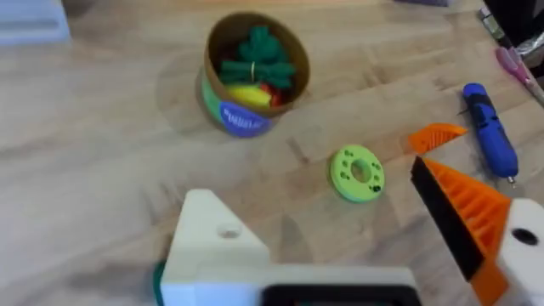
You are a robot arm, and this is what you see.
What's the distance between the point at (102, 100) and the point at (140, 150) (cm)? Just the number.
Answer:
8.1
What's the range from the camera to the bucket at pixel (251, 71) (cm)? Just the number.
Answer:
38.8
Compute the depth of the point at (268, 186) in camera coordinates. [cm] Just the number.
Answer:
43.6
Camera-to-point at (173, 56) range (cm)? Just the number.
Answer:
45.5
What depth would a depth sensor at the camera report for the point at (285, 86) (cm)? Just the number.
Answer:
39.9
distance camera the point at (337, 248)
[cm] Just the number.
Answer:
43.6
